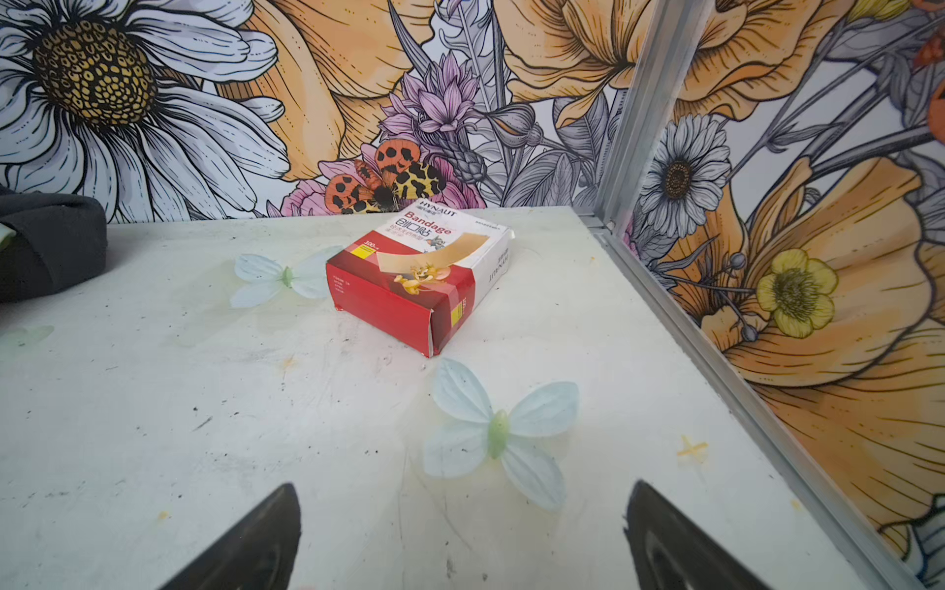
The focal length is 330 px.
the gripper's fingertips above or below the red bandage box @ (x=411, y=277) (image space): below
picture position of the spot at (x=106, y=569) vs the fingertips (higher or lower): lower
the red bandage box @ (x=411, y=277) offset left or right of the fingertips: left by 37 millimeters
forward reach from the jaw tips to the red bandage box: 175 millimeters
